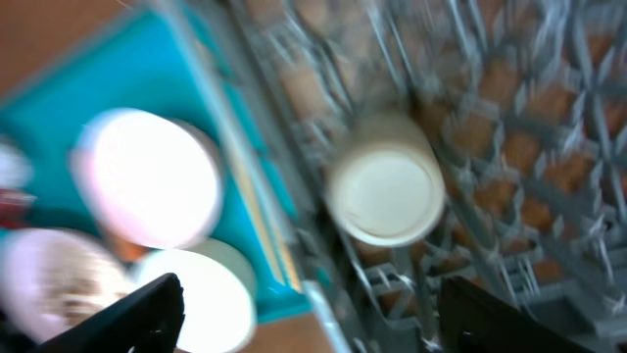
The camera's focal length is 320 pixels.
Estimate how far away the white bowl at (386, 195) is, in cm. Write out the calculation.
True span ≈ 5.7 cm
Edge pixels: (328, 200), (437, 163)
Apparent span = sqrt((437 - 328)^2 + (200 - 163)^2) = 115 px
Depth = focal length * true span / apparent span = 320 * 5.7 / 115 = 15.9 cm
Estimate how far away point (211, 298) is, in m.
0.297
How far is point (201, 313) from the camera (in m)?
0.307
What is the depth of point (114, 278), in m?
0.356
